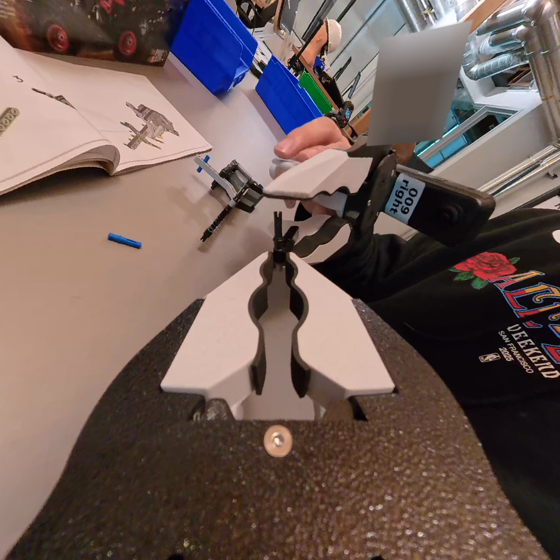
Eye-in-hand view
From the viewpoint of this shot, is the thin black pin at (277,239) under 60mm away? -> No
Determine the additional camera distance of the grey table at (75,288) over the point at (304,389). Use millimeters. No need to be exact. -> 84
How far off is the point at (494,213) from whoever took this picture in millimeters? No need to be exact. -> 3101
